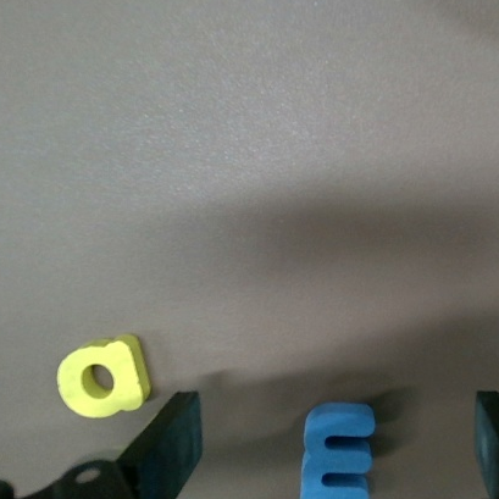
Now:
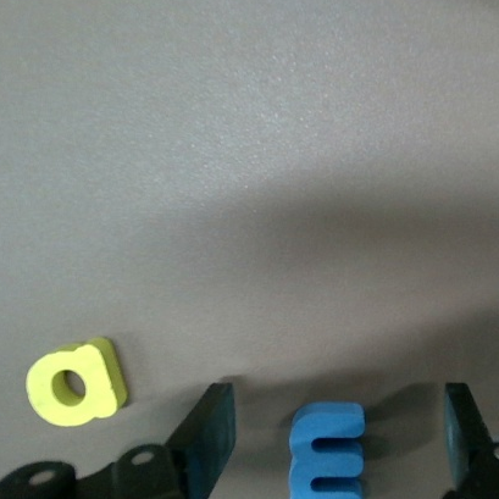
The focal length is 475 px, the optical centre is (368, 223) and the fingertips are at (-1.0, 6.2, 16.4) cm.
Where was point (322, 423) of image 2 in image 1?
[335, 422]
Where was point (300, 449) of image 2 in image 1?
[314, 445]
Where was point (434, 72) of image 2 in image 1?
[455, 101]
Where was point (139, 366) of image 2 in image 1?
[164, 363]
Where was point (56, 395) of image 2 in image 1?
[85, 388]
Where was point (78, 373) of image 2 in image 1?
[107, 368]
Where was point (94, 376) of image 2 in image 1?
[122, 371]
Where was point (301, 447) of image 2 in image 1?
[315, 443]
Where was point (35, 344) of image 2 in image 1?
[66, 339]
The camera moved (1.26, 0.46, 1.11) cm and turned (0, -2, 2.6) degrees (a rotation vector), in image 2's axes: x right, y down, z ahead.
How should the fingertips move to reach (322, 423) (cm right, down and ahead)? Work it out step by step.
Same point in image 1: (335, 422)
Lens distortion: small
With the camera's turn undone = (335, 422) rotated by (0, 2, -2.6) degrees = (361, 423)
Shift in x = 361 - 322 = 39 px
Pixels from centre = 361 - 368 = -7 px
Depth = (focal length * move right - pixels from centre * move ahead) / shift = (475 * 1.26 - (-7) * 1.11) / 39 = (598.5 - (-7.77)) / 39 = 606.27 / 39 = 15.5 cm
Right of the camera = (x - centre x) * depth / focal length = (322 - 368) * 15.5 / 475 = -1.5 cm
Down from the camera = (y - centre y) * depth / focal length = (423 - 223) * 15.5 / 475 = 6.5 cm
From the fingertips = (right, down, depth) - fingertips = (-1.5, 6.5, 15.5) - (-1.0, 6.2, 16.4) = (-0.5, 0.3, -0.9) cm
Is that point where the fingertips would close? yes
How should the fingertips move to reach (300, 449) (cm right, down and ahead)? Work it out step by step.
Same point in image 1: (314, 445)
Lens distortion: small
With the camera's turn undone = (314, 445) rotated by (0, 2, -2.6) degrees = (341, 446)
Shift in x = 341 - 300 = 41 px
Pixels from centre = 341 - 368 = -27 px
Depth = (focal length * move right - pixels from centre * move ahead) / shift = (475 * 1.26 - (-27) * 1.11) / 41 = (598.5 - (-29.97)) / 41 = 628.47 / 41 = 15.3 cm
Right of the camera = (x - centre x) * depth / focal length = (300 - 368) * 15.3 / 475 = -2.2 cm
Down from the camera = (y - centre y) * depth / focal length = (449 - 223) * 15.3 / 475 = 7.3 cm
From the fingertips = (right, down, depth) - fingertips = (-2.2, 7.3, 15.3) - (-1.0, 6.2, 16.4) = (-1.2, 1.1, -1.1) cm
Is that point where the fingertips would close? yes
